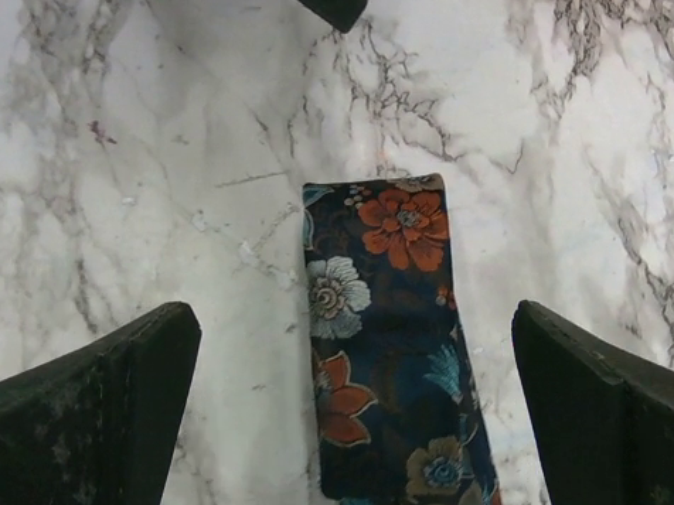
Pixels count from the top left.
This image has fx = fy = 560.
Question: Is the gap between the camera and the spot at [397, 259] smaller than 90 millimetres? Yes or no?
Answer: no

Question: The spot at [285, 9] or the spot at [537, 413], which one's closer?
Answer: the spot at [537, 413]

Question: Kindly provide the distance between the spot at [404, 28] and the spot at [129, 41]. Measure in mm.
Answer: 124 millimetres

Question: what depth is the spot at [404, 28] at
Measure in mm.
Answer: 254 millimetres

Question: how far away is the spot at [27, 119] from the camera in this shot
Measure in mm.
Answer: 241 millimetres

Question: The spot at [448, 178] is how far from the spot at [27, 119] (mm)?
Answer: 181 millimetres

Question: the depth at the spot at [448, 178] (mm)?
Answer: 238 millimetres

Question: Need depth of the spot at [129, 41] from the camera. Measure in mm.
Answer: 250 millimetres

